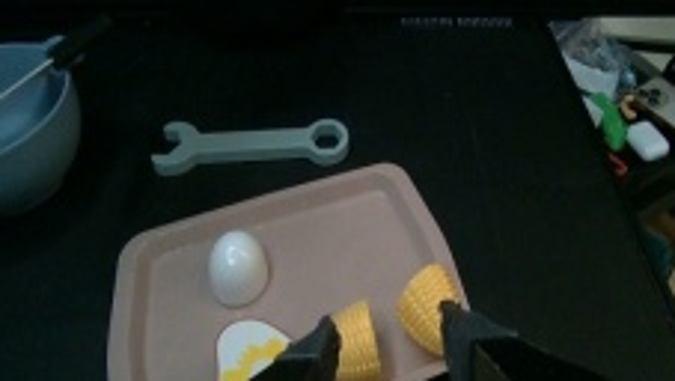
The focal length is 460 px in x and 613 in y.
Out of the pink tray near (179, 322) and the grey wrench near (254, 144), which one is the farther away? the grey wrench
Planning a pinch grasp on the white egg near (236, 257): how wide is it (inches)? 1.5 inches
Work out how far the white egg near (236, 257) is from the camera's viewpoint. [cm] 30.5 centimetres
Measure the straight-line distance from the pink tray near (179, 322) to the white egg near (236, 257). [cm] 4.9 centimetres
